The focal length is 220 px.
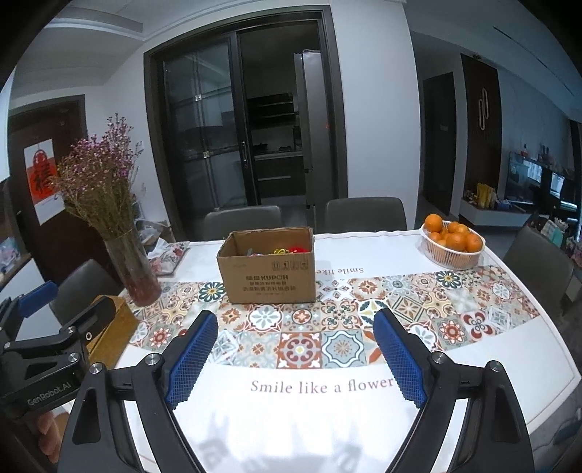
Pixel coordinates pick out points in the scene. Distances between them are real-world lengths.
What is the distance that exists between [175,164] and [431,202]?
11.812 ft

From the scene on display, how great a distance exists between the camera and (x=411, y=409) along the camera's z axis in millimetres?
285

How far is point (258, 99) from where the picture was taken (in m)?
3.00

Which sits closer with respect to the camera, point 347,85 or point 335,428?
point 335,428

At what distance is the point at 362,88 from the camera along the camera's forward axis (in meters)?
1.20

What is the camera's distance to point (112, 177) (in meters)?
0.41

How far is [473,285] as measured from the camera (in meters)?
0.52

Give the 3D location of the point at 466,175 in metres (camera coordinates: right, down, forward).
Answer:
(2.127, -0.930, 2.056)

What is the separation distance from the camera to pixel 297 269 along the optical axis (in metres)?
0.51

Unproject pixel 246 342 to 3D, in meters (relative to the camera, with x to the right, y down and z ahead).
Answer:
(-0.108, 0.207, 0.472)

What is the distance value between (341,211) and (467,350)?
28.05 inches

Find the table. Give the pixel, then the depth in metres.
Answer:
[327,418], 0.304 metres

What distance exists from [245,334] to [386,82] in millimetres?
1705

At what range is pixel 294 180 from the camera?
3.47 meters

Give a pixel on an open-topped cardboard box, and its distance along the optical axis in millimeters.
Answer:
(269, 277), 526 millimeters

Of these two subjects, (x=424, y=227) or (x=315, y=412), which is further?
(x=424, y=227)

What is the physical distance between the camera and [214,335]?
0.11 metres

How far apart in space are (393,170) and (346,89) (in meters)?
0.68

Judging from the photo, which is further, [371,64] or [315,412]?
[371,64]
